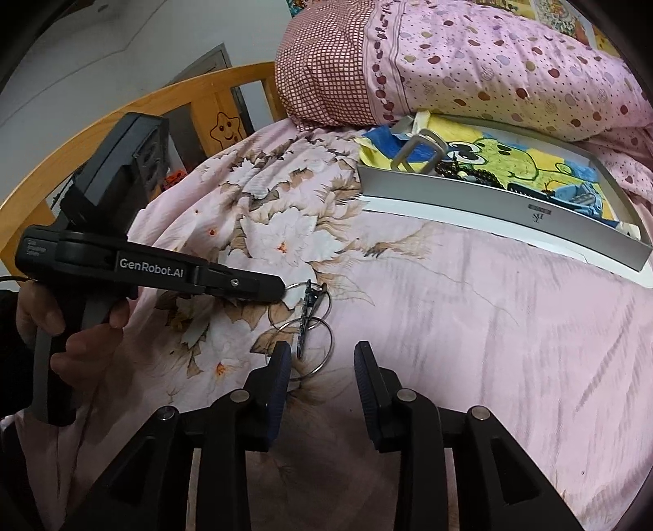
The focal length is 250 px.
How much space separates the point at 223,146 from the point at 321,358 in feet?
1.70

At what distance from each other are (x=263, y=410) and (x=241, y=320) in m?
0.10

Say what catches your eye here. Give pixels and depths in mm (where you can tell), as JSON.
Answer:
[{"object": "wooden bed rail", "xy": [143, 106], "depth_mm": 267}, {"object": "pink dotted quilt", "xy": [490, 61]}, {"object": "box", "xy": [490, 208], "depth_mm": 179}]

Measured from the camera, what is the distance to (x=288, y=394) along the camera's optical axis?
0.12m

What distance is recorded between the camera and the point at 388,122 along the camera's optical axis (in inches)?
14.56

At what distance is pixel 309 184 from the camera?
281 mm

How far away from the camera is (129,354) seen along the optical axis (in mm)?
163

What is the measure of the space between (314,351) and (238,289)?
2.28 inches

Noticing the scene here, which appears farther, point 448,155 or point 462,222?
point 448,155

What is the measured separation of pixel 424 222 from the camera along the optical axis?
19.6cm

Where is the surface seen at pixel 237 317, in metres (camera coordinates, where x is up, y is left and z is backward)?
(-0.023, 0.059, -0.169)

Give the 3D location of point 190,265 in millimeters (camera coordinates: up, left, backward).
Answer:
(10, 65, -111)

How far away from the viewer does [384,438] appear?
64mm

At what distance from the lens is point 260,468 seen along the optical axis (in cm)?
9.6

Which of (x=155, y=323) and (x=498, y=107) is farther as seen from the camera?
(x=498, y=107)

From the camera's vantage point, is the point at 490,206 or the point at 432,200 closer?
the point at 490,206

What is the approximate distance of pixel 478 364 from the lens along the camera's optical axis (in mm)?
110

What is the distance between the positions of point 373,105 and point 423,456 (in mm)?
464
